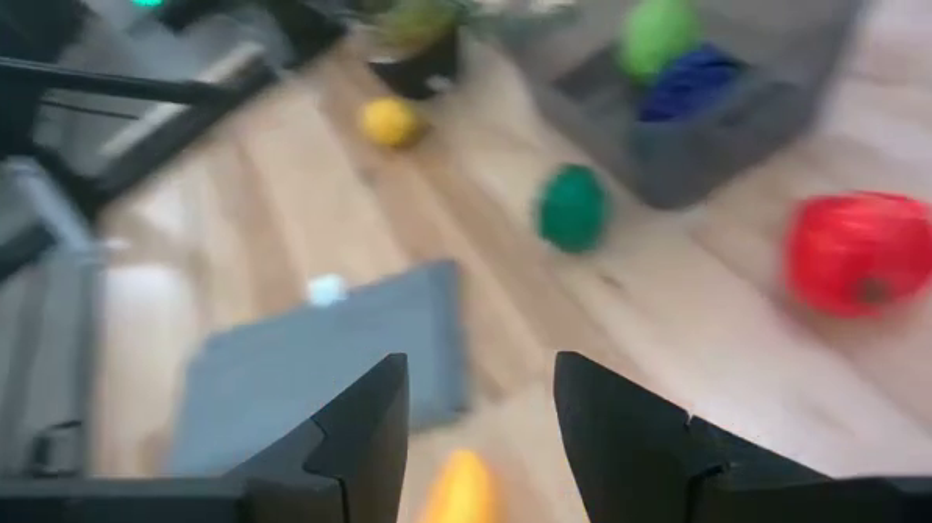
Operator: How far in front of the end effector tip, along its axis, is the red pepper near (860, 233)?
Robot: 114 mm
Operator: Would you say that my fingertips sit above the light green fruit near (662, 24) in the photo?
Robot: No
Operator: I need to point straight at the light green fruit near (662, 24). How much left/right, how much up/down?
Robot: 142 mm to the right, 100 mm up
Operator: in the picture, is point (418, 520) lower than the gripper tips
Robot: Yes
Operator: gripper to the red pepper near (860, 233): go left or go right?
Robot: Right
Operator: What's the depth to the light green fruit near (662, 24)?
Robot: 339 mm
